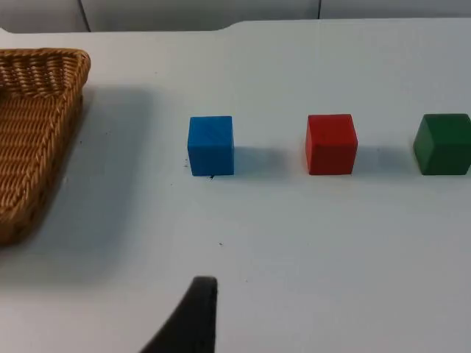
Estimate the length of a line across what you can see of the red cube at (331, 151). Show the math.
Actual size ≈ 6.7 cm
Opposite edges: (331, 115), (331, 174)
Size in pixels = 174 − 115 = 59 px
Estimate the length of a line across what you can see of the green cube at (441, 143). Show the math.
Actual size ≈ 6.6 cm
Opposite edges: (441, 114), (441, 174)
Size in pixels = 174 − 114 = 60 px
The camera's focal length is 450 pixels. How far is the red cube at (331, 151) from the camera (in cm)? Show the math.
Distance = focal length × actual size / size in pixels = 450 × 6.7 / 59 = 51.1 cm
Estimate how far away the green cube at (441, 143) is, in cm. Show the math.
Distance = focal length × actual size / size in pixels = 450 × 6.6 / 60 = 49.5 cm
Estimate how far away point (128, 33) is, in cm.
73.6
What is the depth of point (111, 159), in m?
0.547
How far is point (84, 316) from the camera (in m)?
0.414
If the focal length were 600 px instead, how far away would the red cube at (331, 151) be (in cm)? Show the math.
Distance = focal length × actual size / size in pixels = 600 × 6.7 / 59 = 68.1 cm
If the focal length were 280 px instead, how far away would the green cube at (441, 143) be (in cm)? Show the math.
Distance = focal length × actual size / size in pixels = 280 × 6.6 / 60 = 30.8 cm
